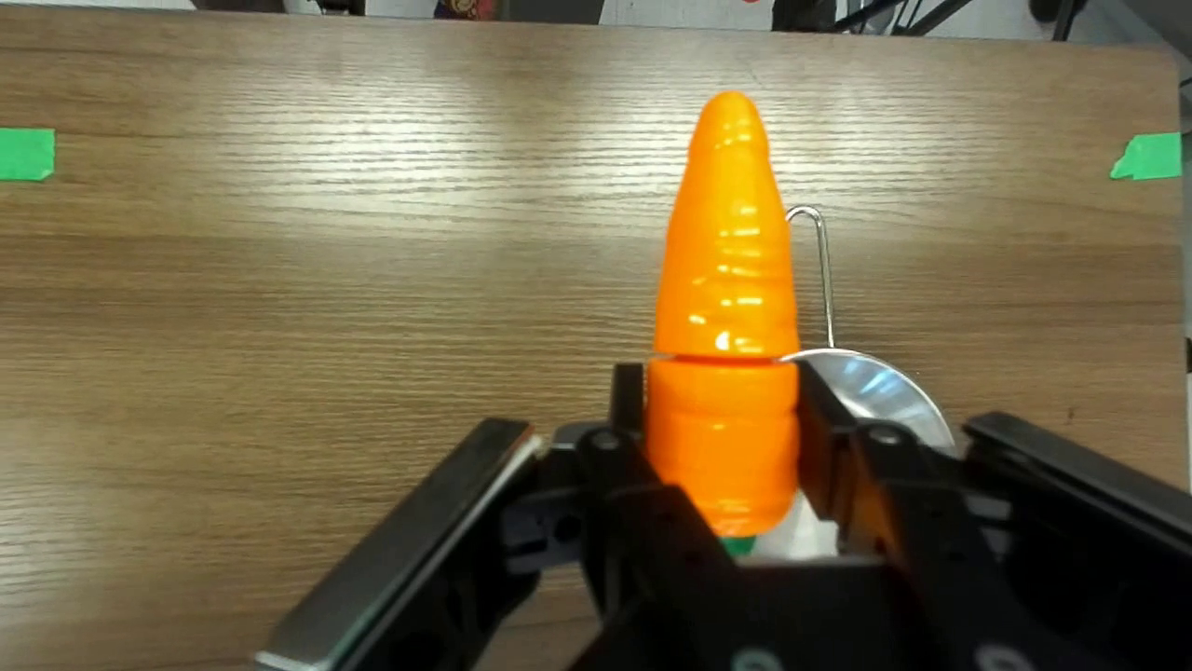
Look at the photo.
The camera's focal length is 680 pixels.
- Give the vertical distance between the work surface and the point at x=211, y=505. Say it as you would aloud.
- Zero millimetres
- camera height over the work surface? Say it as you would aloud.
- Three hundred forty millimetres
